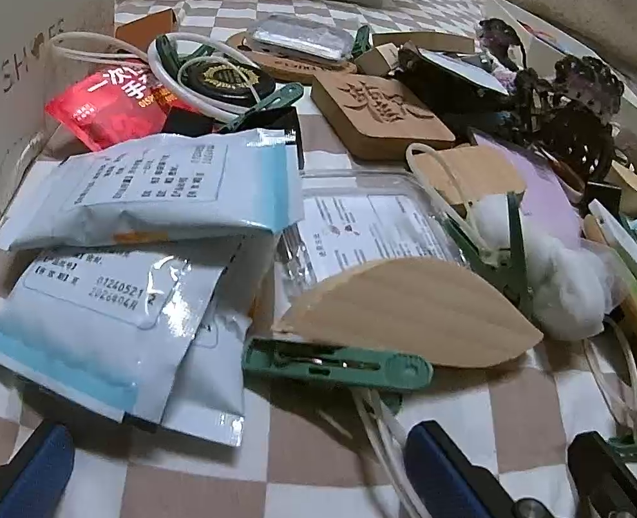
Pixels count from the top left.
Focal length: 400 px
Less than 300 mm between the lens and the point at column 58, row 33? yes
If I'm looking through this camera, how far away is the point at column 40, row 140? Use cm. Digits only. 14.9
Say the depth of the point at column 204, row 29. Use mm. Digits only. 298
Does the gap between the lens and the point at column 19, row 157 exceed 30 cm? no
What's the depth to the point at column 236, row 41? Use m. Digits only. 0.259
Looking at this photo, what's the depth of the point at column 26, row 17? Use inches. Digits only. 4.2
